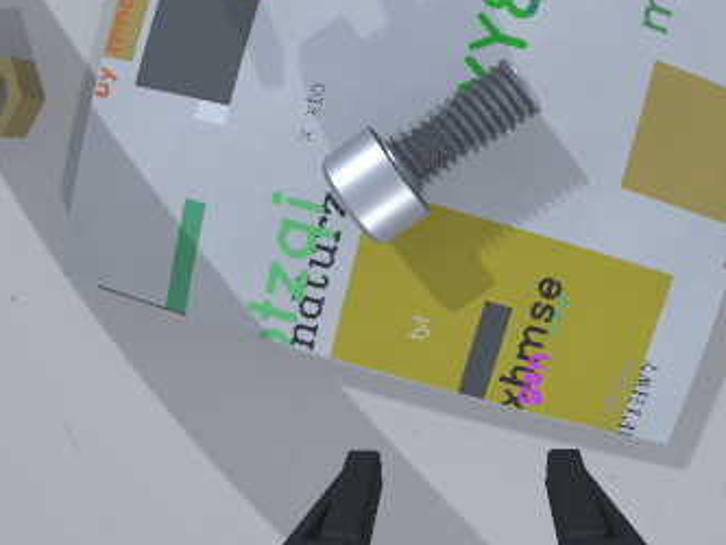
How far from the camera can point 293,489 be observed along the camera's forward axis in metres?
0.19

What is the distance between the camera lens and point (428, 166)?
135mm

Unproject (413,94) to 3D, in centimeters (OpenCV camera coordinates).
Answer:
(1.2, -4.5, 15.1)

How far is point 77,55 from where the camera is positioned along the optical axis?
179 millimetres

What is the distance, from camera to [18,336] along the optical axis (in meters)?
0.20

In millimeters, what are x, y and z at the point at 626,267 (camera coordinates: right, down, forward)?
(68, -2, 150)

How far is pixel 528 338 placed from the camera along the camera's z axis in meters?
0.16

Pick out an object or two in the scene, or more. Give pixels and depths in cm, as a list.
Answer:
- book (376,33): 15.0 cm
- bolt (400,171): 13.5 cm

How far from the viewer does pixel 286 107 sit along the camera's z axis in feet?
0.51

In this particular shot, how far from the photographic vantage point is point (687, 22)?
0.14m

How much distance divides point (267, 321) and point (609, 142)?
0.10 meters

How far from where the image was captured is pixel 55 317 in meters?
0.20
